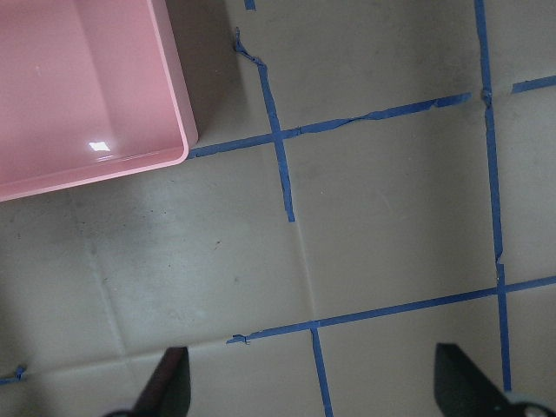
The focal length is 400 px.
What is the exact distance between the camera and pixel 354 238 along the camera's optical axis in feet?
1.594

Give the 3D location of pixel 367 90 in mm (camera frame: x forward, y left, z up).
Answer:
(445, -93, 128)

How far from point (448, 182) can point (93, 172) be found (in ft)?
1.292

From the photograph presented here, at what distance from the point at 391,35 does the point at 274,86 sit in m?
0.137

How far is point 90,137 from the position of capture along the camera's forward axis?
0.452 metres

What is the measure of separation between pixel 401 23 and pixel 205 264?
1.159ft

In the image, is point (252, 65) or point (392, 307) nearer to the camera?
point (252, 65)

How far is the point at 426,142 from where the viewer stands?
460mm

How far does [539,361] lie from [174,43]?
23.67 inches

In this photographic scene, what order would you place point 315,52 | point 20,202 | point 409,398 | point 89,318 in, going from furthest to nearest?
1. point 409,398
2. point 89,318
3. point 20,202
4. point 315,52

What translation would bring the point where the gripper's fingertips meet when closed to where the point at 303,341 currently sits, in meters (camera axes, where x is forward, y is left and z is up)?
(0.358, -0.015, -0.115)

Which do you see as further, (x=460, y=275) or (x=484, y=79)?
(x=460, y=275)

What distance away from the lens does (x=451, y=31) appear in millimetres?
432

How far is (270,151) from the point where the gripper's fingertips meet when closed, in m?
0.325

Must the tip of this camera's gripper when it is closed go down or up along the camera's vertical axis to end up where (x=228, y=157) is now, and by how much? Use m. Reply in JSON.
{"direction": "up", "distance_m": 0.115}

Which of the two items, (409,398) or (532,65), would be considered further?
(409,398)

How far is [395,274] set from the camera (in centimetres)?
49.8

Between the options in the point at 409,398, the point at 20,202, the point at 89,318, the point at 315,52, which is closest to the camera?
the point at 315,52

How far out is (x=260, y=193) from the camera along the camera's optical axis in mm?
471

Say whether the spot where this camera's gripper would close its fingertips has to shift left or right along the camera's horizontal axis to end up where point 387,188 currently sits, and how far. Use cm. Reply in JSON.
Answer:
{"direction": "right", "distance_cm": 11.1}

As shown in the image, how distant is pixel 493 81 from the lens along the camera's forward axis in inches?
17.50

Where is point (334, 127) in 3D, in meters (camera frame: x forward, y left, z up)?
(0.454, -0.057, 0.089)

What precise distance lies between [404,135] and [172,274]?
32.3cm

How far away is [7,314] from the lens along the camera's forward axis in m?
0.503

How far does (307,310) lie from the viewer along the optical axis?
507 millimetres

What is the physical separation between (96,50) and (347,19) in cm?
27.0

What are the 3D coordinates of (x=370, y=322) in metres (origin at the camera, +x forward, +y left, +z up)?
(0.513, -0.111, -0.149)
